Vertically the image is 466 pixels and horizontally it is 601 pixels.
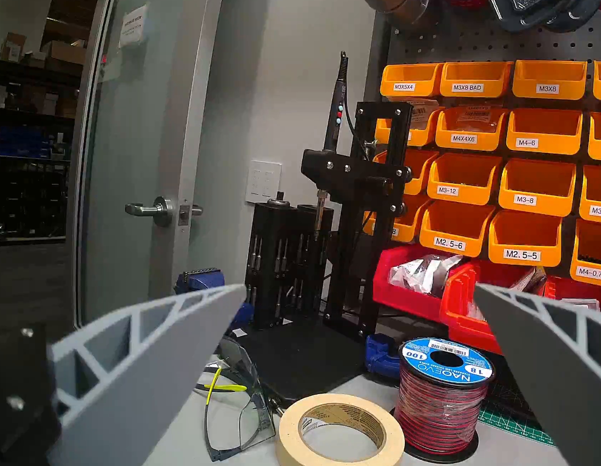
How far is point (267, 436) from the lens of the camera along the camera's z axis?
13.12 inches

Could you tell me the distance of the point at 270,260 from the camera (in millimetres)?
518

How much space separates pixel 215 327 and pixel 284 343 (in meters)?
0.410

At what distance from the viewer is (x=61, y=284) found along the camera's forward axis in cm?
248.7

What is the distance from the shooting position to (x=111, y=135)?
1385 millimetres

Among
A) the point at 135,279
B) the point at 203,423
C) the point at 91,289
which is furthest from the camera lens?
the point at 91,289

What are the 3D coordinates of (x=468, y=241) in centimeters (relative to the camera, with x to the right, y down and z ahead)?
(22.9, 1.5, 44.8)

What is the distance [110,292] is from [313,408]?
53.34 inches

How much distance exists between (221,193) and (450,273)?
0.808 meters

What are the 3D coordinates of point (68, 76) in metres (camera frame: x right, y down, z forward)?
(-2.439, -1.555, 3.363)

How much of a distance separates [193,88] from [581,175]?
2.985 ft

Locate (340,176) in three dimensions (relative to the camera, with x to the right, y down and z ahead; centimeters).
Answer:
(4.7, -6.8, 42.2)

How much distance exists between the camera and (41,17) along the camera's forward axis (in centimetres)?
381.9

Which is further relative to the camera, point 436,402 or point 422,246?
point 422,246

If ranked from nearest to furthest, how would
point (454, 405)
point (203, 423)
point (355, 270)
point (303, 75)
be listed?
1. point (454, 405)
2. point (203, 423)
3. point (355, 270)
4. point (303, 75)

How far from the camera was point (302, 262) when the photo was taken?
1.843 feet

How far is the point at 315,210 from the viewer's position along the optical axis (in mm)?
576

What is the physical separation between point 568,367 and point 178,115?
103.7 cm

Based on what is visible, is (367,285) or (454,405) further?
(367,285)

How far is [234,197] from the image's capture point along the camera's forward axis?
1037mm

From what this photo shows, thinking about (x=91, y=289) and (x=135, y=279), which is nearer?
(x=135, y=279)

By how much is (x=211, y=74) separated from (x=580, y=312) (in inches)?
47.56

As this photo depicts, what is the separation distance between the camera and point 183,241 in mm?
1017
